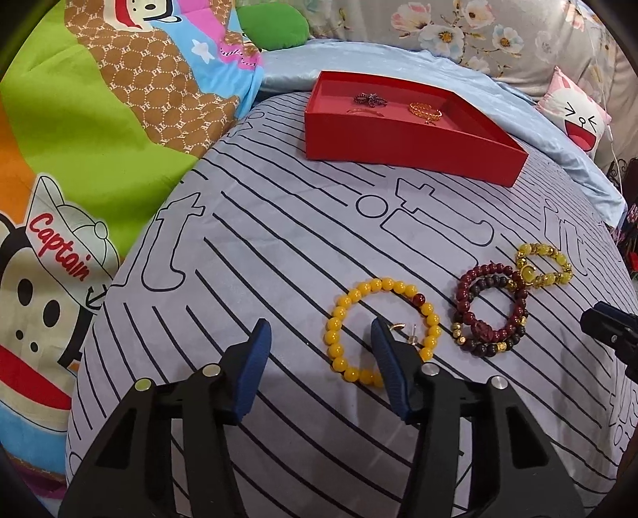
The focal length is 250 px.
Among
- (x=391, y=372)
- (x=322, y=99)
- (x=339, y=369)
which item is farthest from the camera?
(x=322, y=99)

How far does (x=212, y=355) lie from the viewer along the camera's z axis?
4.49 inches

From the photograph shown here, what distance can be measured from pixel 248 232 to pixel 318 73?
1.198ft

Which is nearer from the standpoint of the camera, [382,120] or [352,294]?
[352,294]

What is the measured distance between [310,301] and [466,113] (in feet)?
1.246

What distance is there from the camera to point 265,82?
13.96 inches

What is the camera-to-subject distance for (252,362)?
0.279 feet

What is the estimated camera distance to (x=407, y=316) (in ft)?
0.429

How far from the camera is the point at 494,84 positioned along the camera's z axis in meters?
0.677

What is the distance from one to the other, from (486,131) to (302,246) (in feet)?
1.004

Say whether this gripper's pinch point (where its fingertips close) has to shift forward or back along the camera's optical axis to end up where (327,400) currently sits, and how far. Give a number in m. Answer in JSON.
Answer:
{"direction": "back", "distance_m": 0.026}

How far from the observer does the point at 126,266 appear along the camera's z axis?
14.4 centimetres

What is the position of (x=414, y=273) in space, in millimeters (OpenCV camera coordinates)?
(61, 9, 148)

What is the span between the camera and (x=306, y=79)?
1.143 feet

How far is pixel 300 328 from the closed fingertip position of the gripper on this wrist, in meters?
0.011

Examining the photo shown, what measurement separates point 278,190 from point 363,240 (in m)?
0.082

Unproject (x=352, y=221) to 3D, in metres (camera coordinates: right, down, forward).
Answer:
(0.024, -0.026, 0.173)

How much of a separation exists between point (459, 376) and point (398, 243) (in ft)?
0.313

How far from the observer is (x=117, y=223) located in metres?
0.182

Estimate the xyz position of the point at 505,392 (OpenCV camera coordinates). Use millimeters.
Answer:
(62, 44, 54)

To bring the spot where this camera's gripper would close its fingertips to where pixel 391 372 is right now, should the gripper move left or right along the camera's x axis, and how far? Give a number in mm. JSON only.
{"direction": "right", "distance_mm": 27}

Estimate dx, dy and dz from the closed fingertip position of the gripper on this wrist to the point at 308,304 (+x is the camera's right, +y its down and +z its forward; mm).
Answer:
(-5, -10, 4)

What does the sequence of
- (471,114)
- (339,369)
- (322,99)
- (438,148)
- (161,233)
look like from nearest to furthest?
(339,369), (161,233), (438,148), (471,114), (322,99)

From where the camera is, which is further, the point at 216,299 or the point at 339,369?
the point at 216,299

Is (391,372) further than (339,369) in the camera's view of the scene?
No

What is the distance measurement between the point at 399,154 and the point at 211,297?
0.198 meters

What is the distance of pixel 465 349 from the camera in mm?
117
